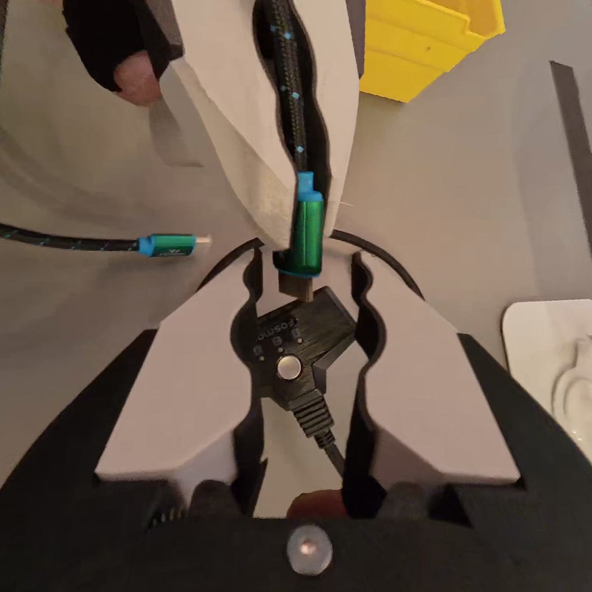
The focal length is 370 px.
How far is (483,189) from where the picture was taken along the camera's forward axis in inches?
15.21

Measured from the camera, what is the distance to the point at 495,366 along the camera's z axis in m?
0.08

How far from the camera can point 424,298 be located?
0.33 metres

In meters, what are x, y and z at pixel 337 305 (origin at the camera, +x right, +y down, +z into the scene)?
(0.028, 0.005, 0.237)

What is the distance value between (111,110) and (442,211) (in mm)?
291

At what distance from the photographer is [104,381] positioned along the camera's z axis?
3.17 inches

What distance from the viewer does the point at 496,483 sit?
0.06m

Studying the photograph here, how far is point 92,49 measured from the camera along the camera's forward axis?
110 millimetres

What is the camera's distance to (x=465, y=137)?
0.39 metres

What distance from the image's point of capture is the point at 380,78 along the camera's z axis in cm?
32.6

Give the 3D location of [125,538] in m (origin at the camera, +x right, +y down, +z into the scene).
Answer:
(-0.024, 0.035, 0.055)

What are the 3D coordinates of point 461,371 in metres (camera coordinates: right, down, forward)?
(0.037, 0.016, 0.081)

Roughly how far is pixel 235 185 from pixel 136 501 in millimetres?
77

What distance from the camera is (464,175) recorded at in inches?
14.96
